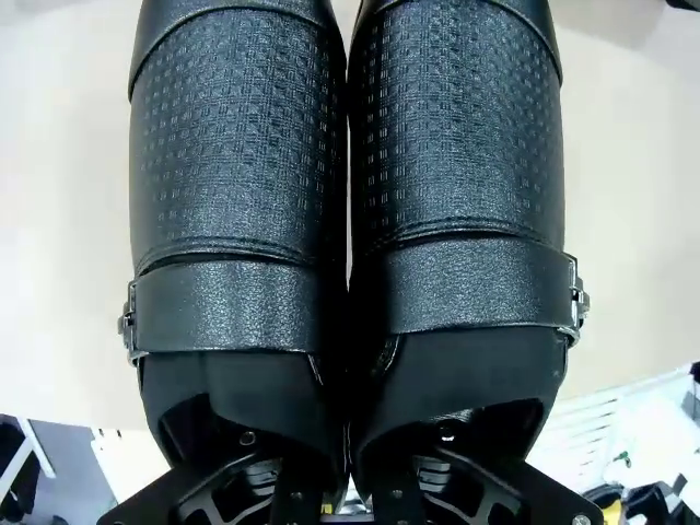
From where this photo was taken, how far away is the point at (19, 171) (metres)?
Looks like 0.207m.
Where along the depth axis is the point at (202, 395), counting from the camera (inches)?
3.6in or so.
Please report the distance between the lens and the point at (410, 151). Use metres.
Around 0.099m.
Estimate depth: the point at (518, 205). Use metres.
Somewhere near 0.098m.
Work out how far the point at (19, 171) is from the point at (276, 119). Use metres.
Somewhere around 0.247m.
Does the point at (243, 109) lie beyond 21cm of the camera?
Nope
